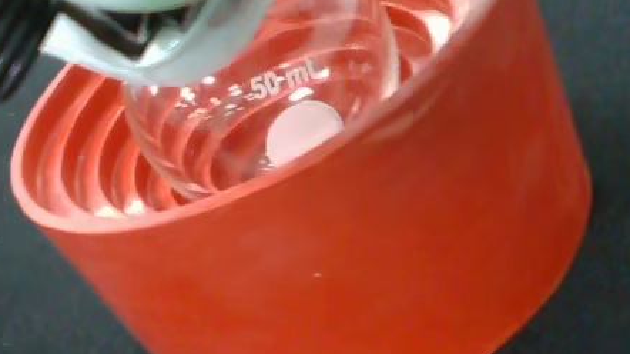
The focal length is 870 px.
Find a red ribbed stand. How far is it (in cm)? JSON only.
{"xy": [347, 284], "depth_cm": 12.4}
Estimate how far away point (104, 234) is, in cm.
12.5
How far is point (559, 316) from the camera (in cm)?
14.2
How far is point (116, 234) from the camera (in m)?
0.124
